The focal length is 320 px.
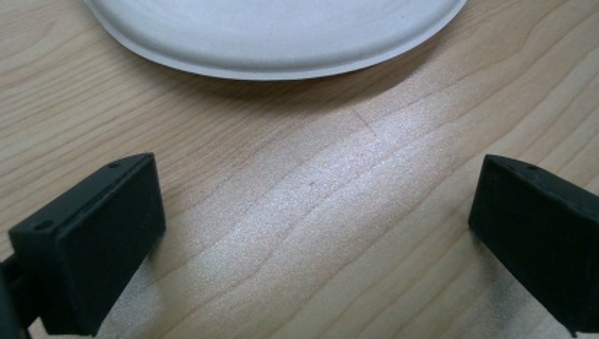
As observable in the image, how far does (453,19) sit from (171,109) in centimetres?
11.8

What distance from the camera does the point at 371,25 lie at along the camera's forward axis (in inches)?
4.42

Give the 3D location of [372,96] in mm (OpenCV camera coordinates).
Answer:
(26, -26, 114)

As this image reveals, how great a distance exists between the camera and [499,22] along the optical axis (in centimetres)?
13.0

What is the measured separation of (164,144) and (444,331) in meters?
0.101

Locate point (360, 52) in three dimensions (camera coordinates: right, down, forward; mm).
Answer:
(21, -39, 107)

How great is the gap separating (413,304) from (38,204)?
0.115 m

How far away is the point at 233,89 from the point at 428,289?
0.297 feet

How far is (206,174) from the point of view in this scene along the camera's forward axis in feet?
0.329

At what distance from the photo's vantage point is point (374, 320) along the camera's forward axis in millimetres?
84

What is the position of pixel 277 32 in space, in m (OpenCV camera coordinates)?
(-0.009, -0.053, 0.122)

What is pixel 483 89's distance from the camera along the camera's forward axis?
11.6 cm

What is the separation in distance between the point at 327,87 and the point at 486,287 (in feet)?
0.264

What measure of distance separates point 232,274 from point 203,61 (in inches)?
2.68

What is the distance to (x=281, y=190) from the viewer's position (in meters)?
0.099

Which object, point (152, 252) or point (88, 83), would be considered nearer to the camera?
point (152, 252)

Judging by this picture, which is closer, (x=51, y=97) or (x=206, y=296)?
(x=206, y=296)

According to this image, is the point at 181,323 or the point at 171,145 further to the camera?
the point at 171,145

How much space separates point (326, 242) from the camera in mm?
92

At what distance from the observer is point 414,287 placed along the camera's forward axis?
0.288 ft

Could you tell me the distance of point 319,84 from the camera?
11.5cm
